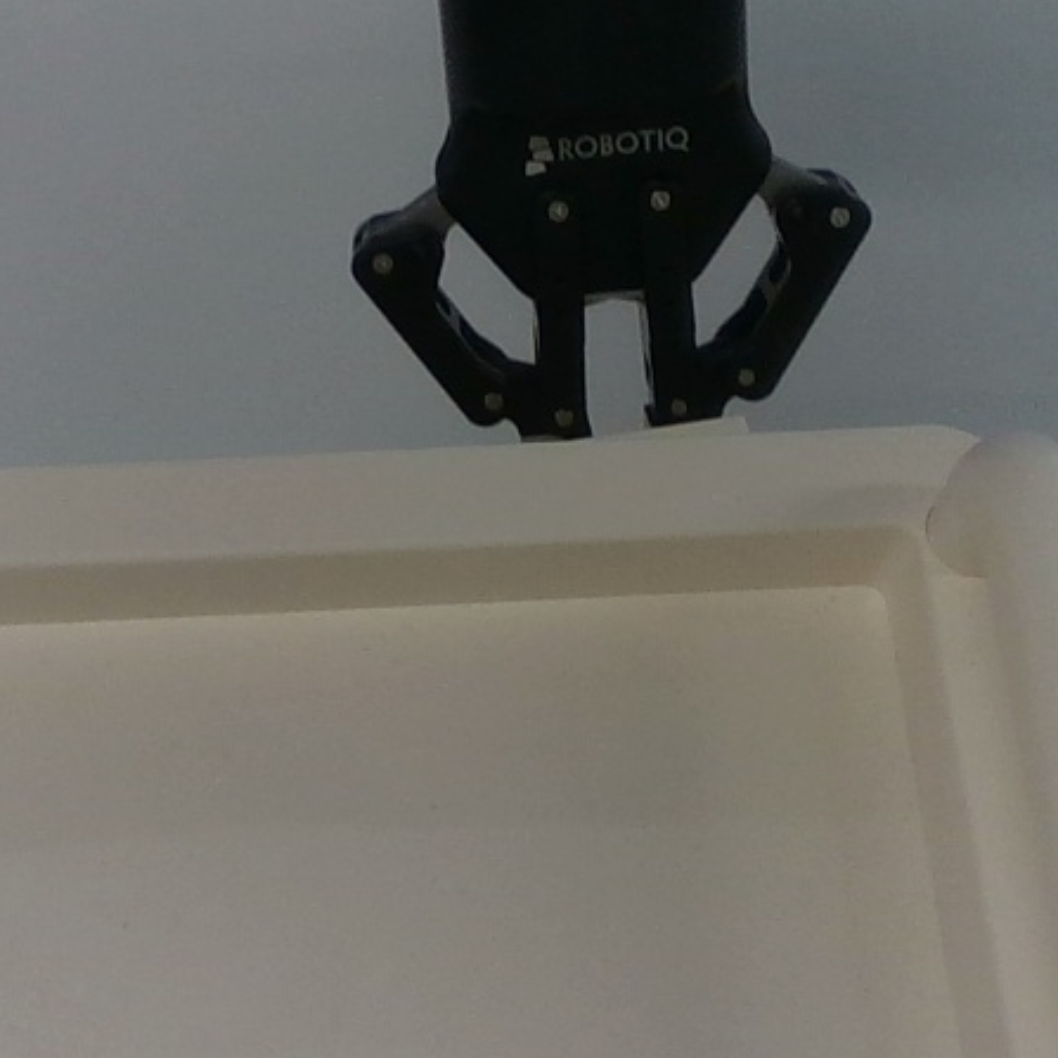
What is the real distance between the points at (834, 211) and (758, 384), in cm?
4.8
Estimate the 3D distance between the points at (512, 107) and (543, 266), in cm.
4.5
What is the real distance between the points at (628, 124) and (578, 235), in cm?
3.0
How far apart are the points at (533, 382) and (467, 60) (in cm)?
8.9
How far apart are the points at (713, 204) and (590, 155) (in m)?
0.034
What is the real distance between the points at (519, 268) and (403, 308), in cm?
3.1
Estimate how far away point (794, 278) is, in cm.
53.2
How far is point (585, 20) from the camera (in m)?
0.482
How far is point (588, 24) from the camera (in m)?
0.483
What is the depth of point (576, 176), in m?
0.522
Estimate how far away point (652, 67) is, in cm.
48.7
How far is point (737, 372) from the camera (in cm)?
54.2
